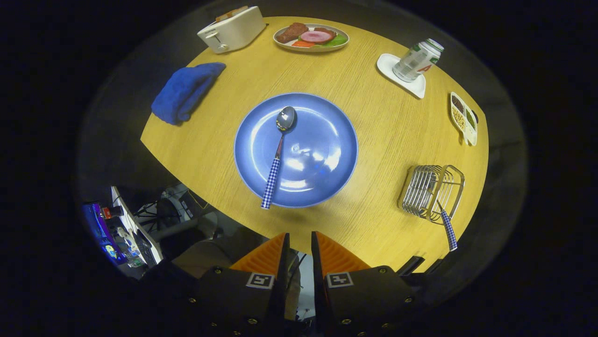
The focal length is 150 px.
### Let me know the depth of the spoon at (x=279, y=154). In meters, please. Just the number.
0.248

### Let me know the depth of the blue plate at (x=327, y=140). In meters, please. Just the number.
0.252

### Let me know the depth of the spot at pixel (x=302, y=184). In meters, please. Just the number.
0.256

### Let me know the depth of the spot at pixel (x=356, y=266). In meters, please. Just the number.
0.081

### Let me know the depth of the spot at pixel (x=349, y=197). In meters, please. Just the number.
0.261

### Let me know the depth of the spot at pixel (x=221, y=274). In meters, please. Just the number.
0.060

